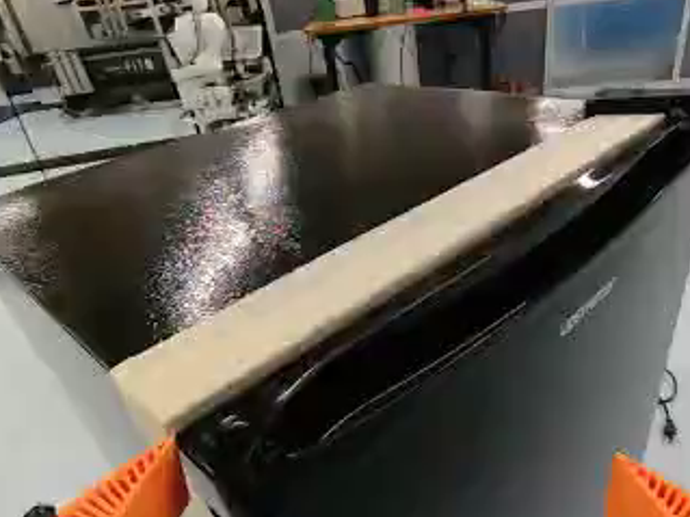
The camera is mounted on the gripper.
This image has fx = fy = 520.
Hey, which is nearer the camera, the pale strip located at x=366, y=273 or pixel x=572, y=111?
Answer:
The pale strip located at x=366, y=273.
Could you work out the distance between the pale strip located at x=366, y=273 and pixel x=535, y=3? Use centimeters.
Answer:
Around 364.9 cm.
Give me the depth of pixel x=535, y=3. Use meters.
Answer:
Around 3.335 m.
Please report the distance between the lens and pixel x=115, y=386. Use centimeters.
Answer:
Around 21.2 cm.
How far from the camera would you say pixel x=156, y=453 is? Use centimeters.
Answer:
Around 16.0 cm.
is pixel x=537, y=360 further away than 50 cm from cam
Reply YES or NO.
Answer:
NO.
